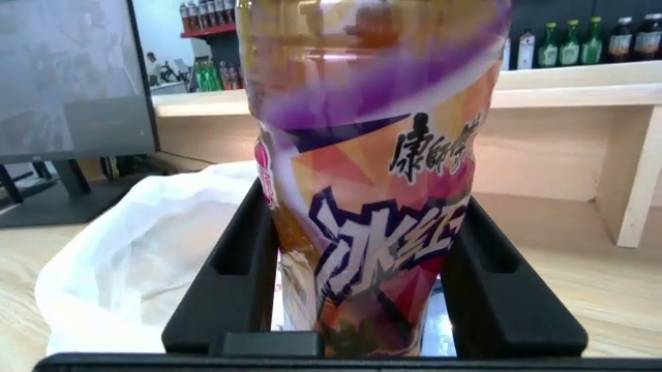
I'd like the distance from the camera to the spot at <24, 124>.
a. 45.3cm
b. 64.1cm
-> b.
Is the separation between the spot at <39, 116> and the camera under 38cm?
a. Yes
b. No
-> b.
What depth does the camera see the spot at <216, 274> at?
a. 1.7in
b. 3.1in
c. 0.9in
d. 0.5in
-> b.
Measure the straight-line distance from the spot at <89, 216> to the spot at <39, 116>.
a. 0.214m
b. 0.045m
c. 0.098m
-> a.
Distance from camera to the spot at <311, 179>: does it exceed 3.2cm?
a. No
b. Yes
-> b.
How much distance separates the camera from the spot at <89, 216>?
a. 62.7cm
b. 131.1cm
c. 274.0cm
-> a.
